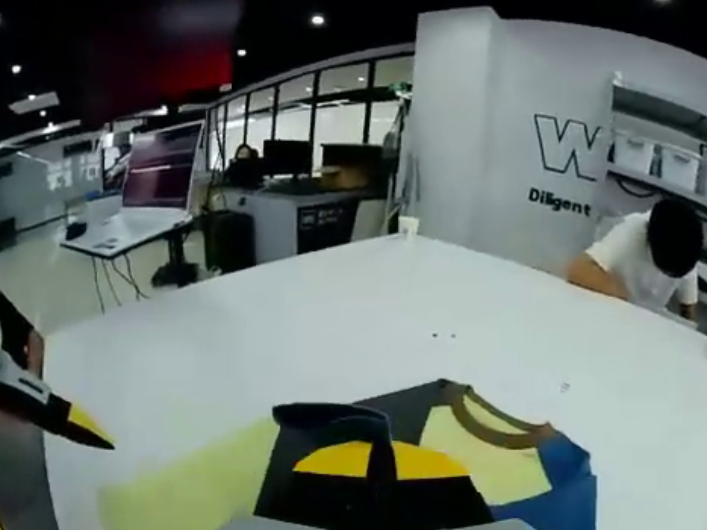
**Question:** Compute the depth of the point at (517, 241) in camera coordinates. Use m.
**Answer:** ~2.4 metres.

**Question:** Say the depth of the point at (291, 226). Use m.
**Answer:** ~2.3 metres.

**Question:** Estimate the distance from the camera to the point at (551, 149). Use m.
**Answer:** ~2.1 metres.

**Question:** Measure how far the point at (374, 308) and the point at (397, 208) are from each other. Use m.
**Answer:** ~2.2 metres.

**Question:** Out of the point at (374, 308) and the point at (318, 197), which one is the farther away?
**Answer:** The point at (318, 197).

